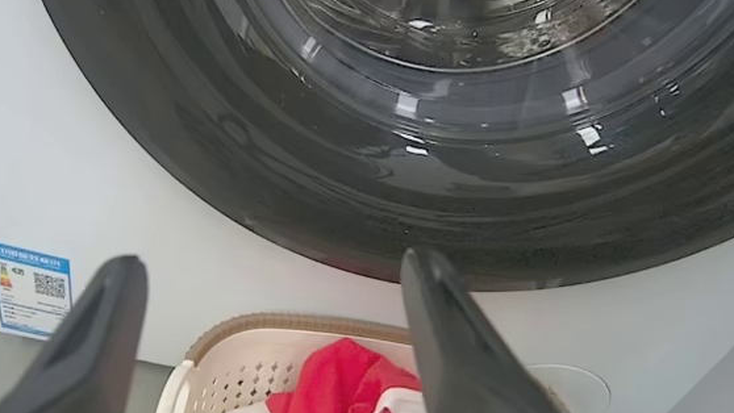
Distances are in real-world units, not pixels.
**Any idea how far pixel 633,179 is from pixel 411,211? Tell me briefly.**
approx 14 cm

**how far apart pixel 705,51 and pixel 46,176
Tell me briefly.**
42 cm

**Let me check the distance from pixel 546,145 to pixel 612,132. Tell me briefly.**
About 4 cm apart.

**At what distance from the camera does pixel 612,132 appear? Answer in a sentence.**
I'd say 42 cm.

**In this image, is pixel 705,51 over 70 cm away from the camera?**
No

